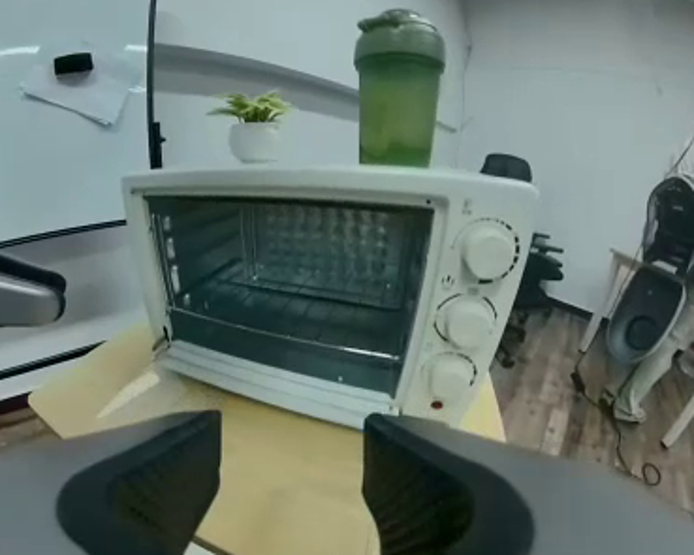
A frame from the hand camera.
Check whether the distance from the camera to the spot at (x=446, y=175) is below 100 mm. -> No
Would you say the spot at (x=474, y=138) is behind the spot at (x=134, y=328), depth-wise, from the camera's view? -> Yes
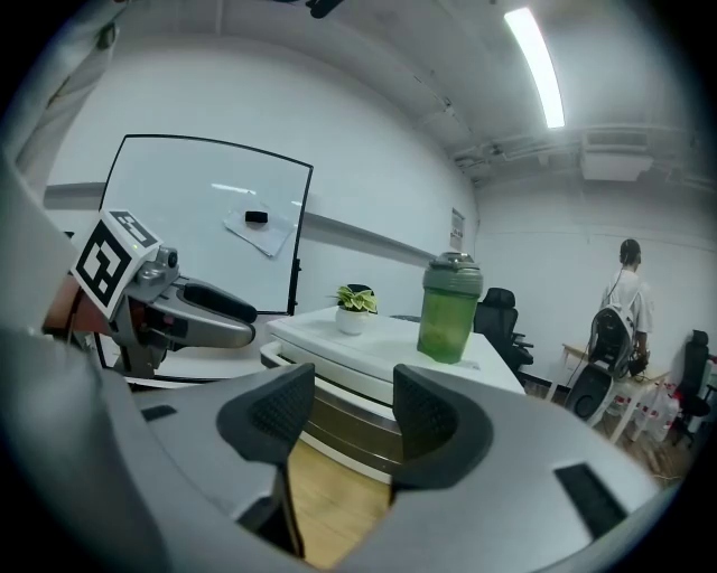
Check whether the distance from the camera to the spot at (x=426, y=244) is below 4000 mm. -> Yes
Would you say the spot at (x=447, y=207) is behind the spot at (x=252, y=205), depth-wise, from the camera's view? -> Yes
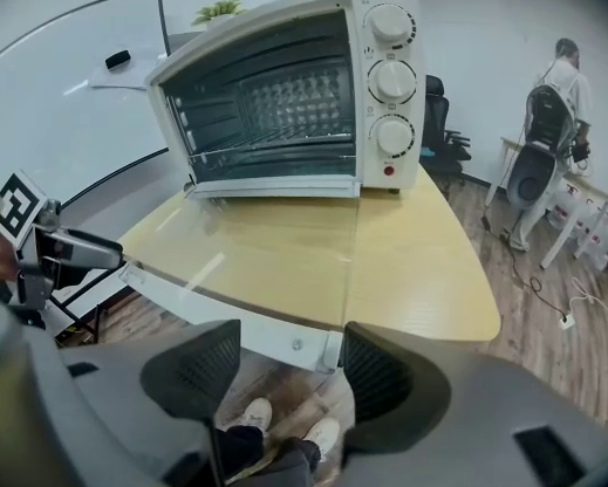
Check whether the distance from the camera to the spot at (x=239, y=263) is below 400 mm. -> Yes
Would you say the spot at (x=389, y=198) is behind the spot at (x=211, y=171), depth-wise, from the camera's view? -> No
